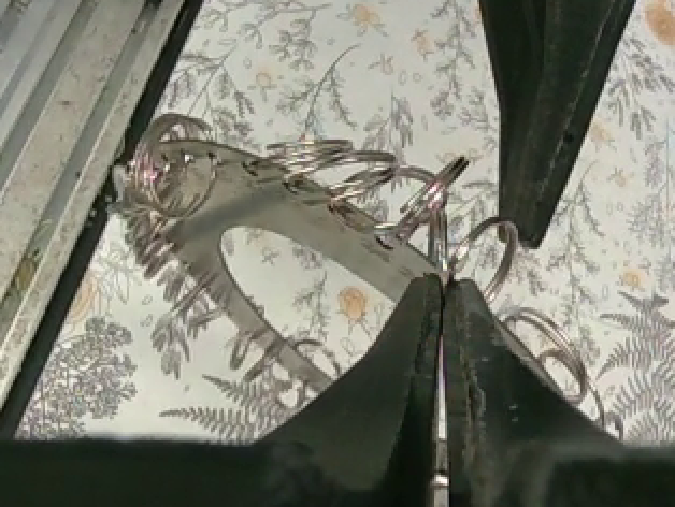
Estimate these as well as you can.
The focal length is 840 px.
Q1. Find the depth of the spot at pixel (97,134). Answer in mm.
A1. 462 mm

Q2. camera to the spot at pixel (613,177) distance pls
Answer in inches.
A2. 24.1 in

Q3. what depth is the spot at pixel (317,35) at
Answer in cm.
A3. 53.7 cm

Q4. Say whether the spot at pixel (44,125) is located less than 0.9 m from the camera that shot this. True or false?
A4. true

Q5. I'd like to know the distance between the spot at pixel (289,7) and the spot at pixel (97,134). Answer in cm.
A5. 15.2 cm

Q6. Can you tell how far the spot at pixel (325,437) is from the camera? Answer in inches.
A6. 3.2 in

